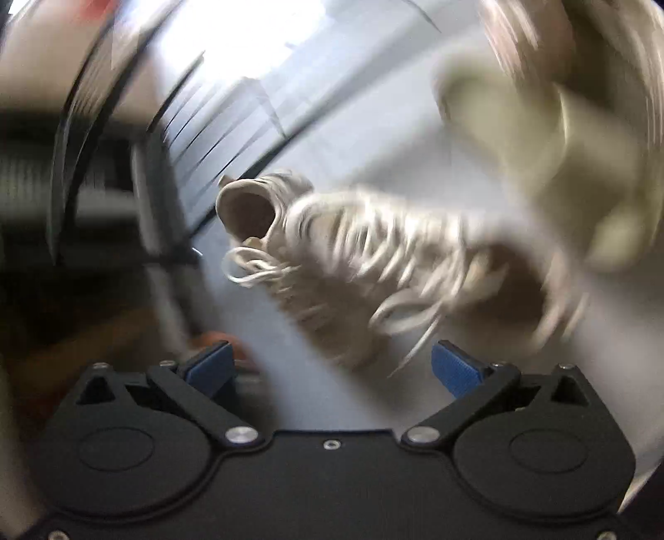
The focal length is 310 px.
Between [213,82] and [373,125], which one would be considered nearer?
[373,125]

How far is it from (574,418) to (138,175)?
0.713 meters

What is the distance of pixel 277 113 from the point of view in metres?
0.454

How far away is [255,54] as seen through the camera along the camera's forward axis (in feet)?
1.546

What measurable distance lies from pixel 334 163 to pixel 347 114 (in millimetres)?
74

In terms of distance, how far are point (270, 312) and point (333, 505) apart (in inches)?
17.92

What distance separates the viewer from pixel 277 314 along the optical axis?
1.564 ft

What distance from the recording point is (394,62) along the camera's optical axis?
353 mm

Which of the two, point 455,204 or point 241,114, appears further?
point 241,114

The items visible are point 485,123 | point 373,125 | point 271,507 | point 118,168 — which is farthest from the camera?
point 118,168

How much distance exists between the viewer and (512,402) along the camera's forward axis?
0.074m

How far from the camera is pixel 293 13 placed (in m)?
0.427

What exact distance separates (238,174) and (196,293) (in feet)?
0.795

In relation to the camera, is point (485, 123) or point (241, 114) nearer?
point (485, 123)

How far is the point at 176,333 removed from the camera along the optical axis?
1.590ft

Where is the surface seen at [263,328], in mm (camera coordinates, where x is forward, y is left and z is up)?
(495, 118, -87)

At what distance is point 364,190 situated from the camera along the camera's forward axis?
15.54 inches

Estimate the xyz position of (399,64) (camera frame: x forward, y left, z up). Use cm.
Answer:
(35.0, -9.0, 29.4)

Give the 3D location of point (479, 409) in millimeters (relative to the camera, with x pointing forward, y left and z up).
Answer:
(64, -35, -32)

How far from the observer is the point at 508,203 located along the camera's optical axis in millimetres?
307

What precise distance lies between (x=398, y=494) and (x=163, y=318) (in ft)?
1.771

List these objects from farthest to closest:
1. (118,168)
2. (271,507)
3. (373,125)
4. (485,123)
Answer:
(118,168) → (373,125) → (485,123) → (271,507)

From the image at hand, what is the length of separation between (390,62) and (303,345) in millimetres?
437
